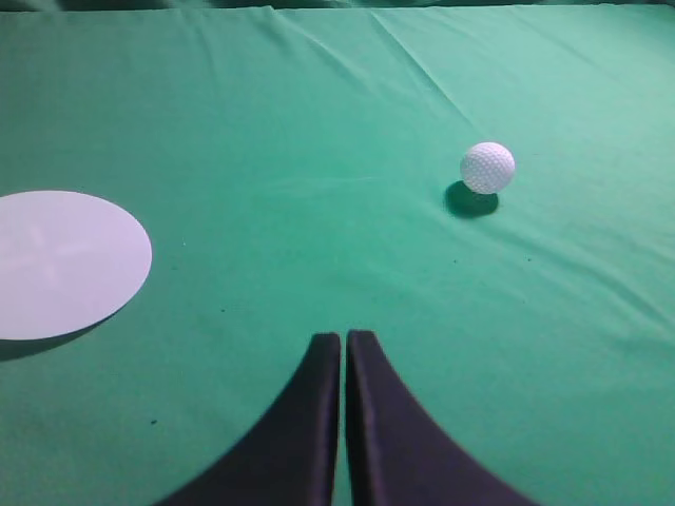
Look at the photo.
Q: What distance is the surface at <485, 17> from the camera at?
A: 0.706 meters.
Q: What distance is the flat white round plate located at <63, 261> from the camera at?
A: 0.306 meters.
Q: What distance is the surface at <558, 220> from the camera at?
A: 0.395 meters.
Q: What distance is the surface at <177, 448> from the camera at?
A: 0.240 meters.
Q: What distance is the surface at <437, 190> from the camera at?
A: 0.409 meters.
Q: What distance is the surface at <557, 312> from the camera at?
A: 0.327 meters.
